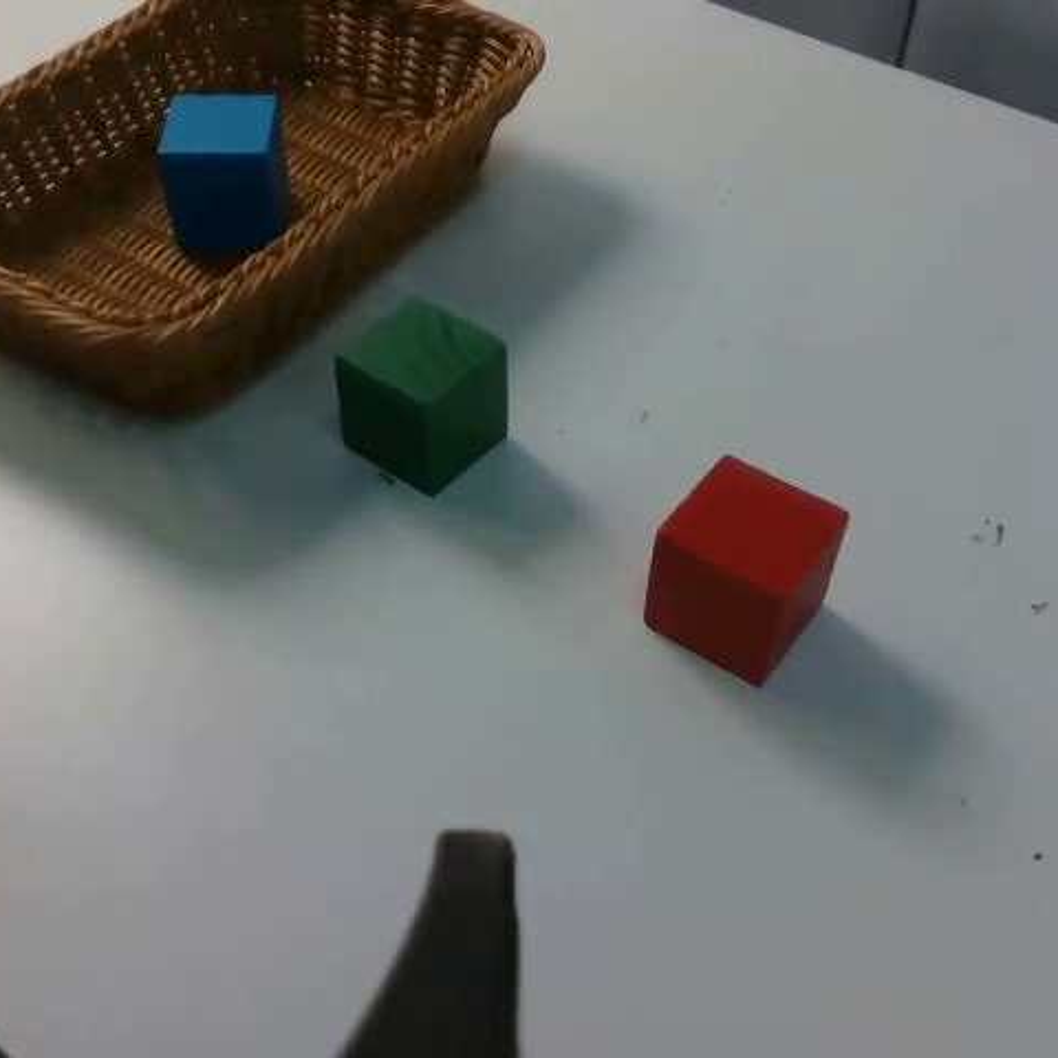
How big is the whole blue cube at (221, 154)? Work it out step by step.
True span ≈ 7.0 cm
Opposite edges: (216, 96), (232, 252)
Apparent span = √((232 − 216)² + (252 − 96)²) = 157 px
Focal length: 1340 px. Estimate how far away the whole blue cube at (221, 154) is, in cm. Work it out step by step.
Depth = focal length × true span ÷ apparent span = 1340 × 7.0 ÷ 157 = 59.7 cm
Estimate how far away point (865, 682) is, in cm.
48.2
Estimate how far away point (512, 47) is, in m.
0.660
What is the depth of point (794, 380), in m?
0.590
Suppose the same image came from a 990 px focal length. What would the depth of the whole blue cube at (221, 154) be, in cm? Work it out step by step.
Depth = focal length × true span ÷ apparent span = 990 × 7.0 ÷ 157 = 44.1 cm
